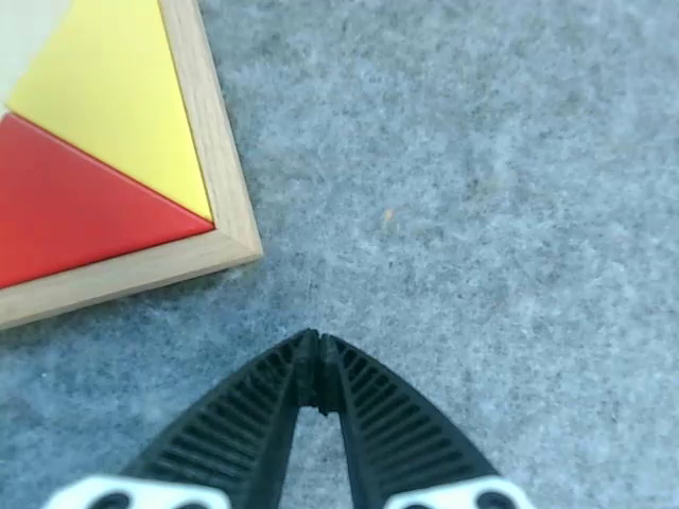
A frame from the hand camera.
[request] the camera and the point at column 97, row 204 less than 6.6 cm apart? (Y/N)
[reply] N.
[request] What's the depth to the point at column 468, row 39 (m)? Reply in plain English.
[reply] The distance from the camera to the point at column 468, row 39 is 0.150 m.
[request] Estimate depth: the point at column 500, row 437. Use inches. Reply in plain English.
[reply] The point at column 500, row 437 sits 5.3 in from the camera.
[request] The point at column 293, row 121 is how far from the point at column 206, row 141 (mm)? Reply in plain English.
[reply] In the real scene, the point at column 206, row 141 and the point at column 293, row 121 are separated by 27 mm, point to point.
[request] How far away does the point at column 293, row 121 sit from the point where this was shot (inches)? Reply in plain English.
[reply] The point at column 293, row 121 is at a depth of 5.7 in.
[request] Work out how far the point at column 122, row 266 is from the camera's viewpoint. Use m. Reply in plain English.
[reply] Relative to the camera, the point at column 122, row 266 sits at a depth of 0.130 m.
